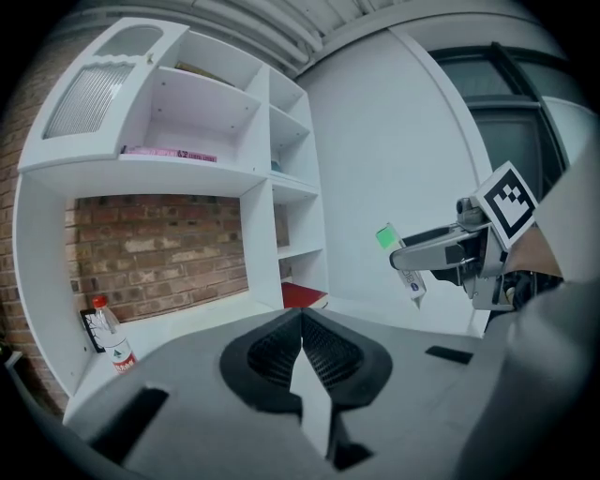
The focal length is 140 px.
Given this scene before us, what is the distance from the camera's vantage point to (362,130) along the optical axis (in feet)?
2.401

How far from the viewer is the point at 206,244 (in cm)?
55.6

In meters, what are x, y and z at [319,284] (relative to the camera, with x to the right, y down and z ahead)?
(0.094, 0.224, 0.676)

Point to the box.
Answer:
[386,236]

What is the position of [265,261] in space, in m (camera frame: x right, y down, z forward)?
(-0.119, 0.076, 0.478)

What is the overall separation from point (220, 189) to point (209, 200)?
14.6cm

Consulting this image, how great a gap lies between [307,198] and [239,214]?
34.8 cm

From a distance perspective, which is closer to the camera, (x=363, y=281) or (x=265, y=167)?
(x=265, y=167)

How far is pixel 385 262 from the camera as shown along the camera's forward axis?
73.5cm

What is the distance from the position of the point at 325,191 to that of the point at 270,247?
67.6cm

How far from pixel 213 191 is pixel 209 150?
216 mm

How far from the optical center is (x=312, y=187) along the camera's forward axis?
601 millimetres

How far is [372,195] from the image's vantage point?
753 mm

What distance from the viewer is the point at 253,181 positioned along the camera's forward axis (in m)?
0.445

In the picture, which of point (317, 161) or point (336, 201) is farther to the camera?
point (336, 201)

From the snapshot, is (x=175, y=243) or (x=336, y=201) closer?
(x=175, y=243)

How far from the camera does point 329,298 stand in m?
0.640

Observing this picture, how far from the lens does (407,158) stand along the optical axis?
23.64 inches
